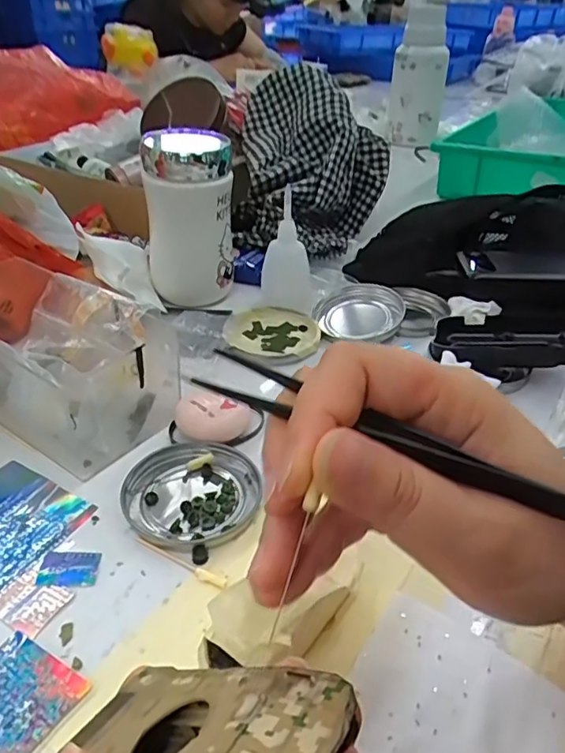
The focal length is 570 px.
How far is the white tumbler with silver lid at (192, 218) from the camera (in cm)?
51.1
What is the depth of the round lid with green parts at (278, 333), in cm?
48.3
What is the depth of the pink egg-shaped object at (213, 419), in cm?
37.7
